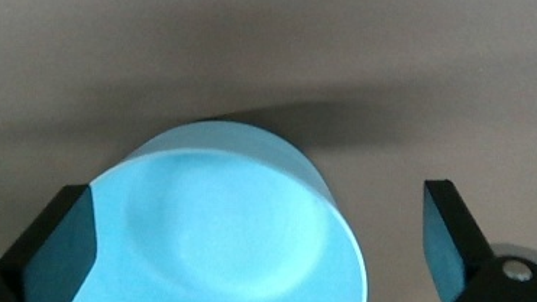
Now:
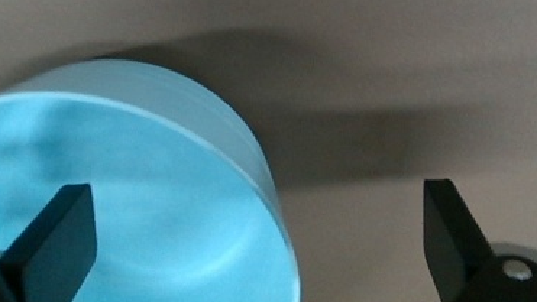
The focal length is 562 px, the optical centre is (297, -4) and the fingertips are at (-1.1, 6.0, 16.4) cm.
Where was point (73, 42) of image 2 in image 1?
[162, 118]
